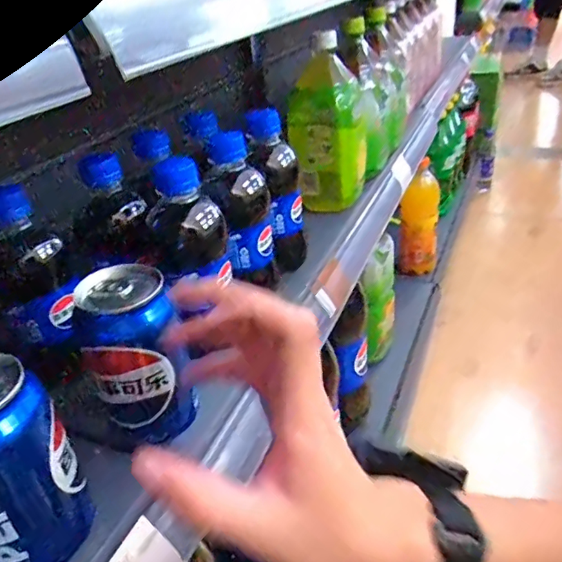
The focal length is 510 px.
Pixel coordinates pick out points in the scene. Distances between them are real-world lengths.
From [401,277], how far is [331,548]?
112.5 centimetres

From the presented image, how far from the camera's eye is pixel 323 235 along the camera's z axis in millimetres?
647

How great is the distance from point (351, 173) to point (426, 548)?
47.1 centimetres

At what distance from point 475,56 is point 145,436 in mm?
1858

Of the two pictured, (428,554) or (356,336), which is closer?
(428,554)

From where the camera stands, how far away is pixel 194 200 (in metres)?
0.376

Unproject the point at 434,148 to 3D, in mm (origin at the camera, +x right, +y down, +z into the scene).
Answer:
(441, -380, 1466)

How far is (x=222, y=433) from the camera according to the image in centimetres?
36.3

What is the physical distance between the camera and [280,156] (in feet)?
1.557

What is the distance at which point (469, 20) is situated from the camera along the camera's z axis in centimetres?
230.4

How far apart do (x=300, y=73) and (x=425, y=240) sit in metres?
0.714

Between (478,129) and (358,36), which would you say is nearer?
(358,36)

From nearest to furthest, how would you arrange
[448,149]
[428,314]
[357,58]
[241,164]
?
[241,164] < [357,58] < [428,314] < [448,149]

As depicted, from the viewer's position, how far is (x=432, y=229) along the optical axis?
3.828 ft

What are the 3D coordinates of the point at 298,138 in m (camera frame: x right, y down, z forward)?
(0.020, -0.167, 0.596)

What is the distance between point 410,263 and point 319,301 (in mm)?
794

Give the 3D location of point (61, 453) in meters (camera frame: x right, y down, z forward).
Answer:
(-0.112, 0.088, 0.261)

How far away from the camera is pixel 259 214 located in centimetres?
43.7

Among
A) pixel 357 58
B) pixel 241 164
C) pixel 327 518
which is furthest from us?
pixel 357 58

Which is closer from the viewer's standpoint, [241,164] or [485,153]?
[241,164]

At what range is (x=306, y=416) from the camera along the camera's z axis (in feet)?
0.721

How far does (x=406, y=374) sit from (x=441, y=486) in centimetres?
89.1

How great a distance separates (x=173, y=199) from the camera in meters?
0.378
